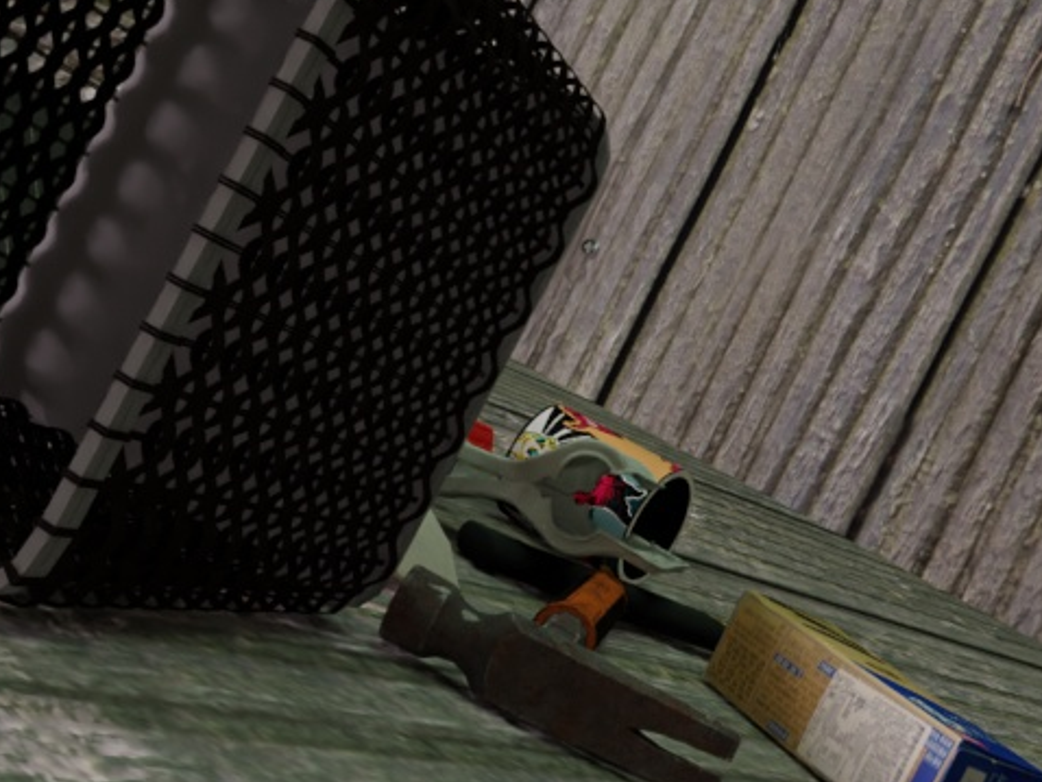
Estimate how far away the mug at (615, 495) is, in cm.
130.1
